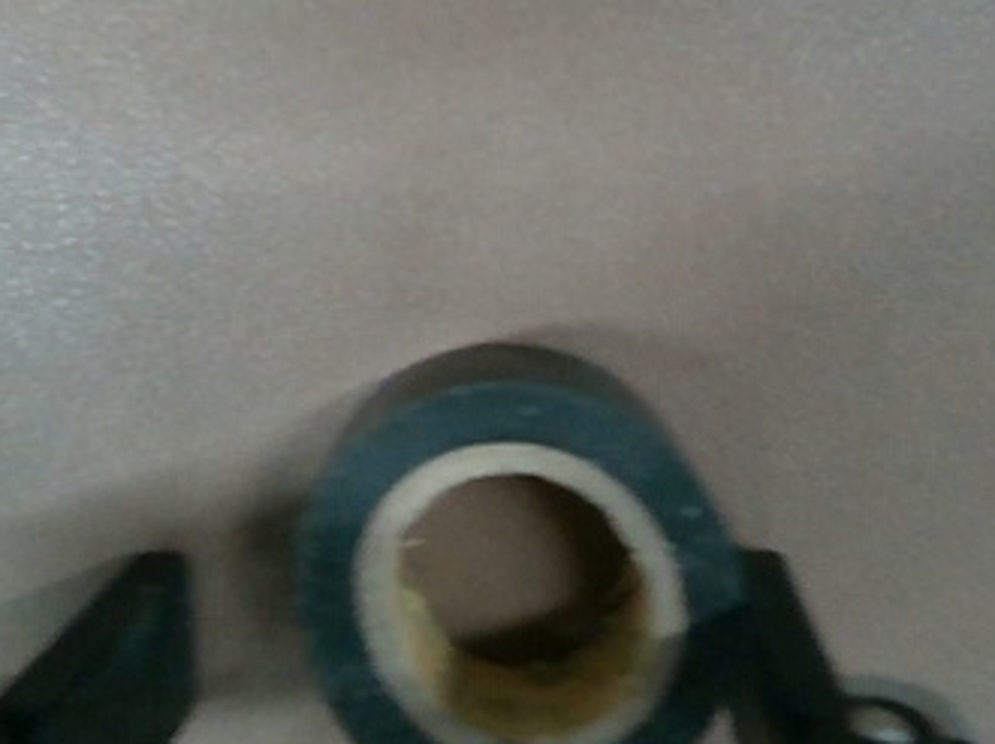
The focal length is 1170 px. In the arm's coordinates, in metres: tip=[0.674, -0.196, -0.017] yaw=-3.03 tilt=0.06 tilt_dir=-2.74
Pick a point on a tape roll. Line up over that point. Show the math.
Tape roll: pixel (526, 742)
Spot straight below the gripper: (457, 647)
Offset right in the image ≈ 0.008 m
Offset up in the image ≈ 0.006 m, ignoring height (the point only appears below the landing spot because of the viewpoint)
Image right, in the arm's axes = (cos(yaw), sin(yaw)) = (cos(-3.03), sin(-3.03)) = (-0.994, -0.111)
Image up, in the arm's axes = (-sin(yaw), cos(yaw)) = (0.111, -0.994)
Move = offset right · image right + offset up · image up = 0.008 · (-0.994, -0.111) + 0.006 · (0.111, -0.994) = (-0.007, -0.007) m
New position = tip + move = (0.674, -0.196) + (-0.007, -0.007) = (0.667, -0.203) m
Length of the move = √((-0.007)² + (-0.007)²) = 0.010 m
Lined up already (within 0.02 m)? 0.010 < 0.02, so yes
